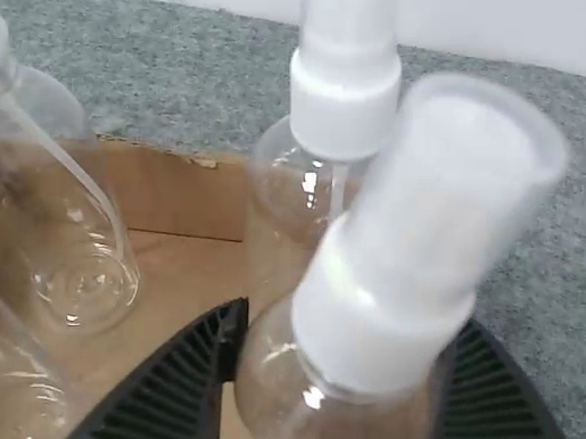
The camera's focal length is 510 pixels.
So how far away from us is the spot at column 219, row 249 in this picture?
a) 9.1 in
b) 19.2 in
a
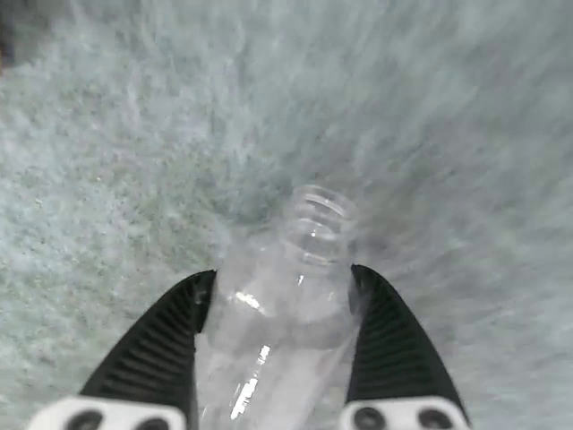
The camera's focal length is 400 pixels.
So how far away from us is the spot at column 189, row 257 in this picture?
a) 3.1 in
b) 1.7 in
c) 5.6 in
c
